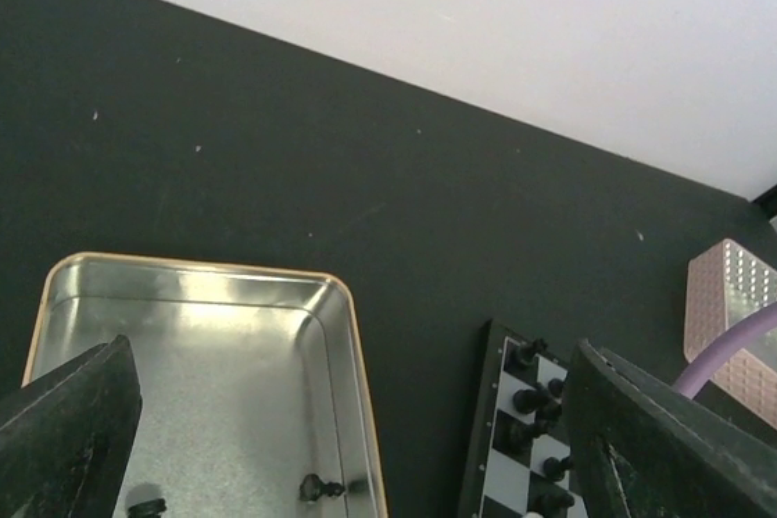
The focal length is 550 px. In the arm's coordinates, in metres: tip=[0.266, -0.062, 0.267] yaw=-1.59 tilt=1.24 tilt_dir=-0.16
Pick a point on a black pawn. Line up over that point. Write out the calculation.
Black pawn: at (552, 468)
Where the gripper would land: below the picture
Gap right in the picture ≈ 0.249 m
Gap up in the picture ≈ 0.077 m
Picture right, in the arm's axes = (cos(yaw), sin(yaw)) = (cos(-1.59), sin(-1.59)) = (-0.019, -1.000)
Picture up, in the arm's axes = (-sin(yaw), cos(yaw)) = (1.000, -0.019)
Move = gap right × picture right + gap up × picture up = 0.249 × (-0.019, -1.000) + 0.077 × (1.000, -0.019) = (0.072, -0.250) m
New position = tip + move = (0.266, -0.062) + (0.072, -0.250) = (0.338, -0.312) m
Distance to move = √(0.072² + (-0.250)²) = 0.260 m
Lined up to begin with (within 0.02 m)? 0.260 ≥ 0.02, so no
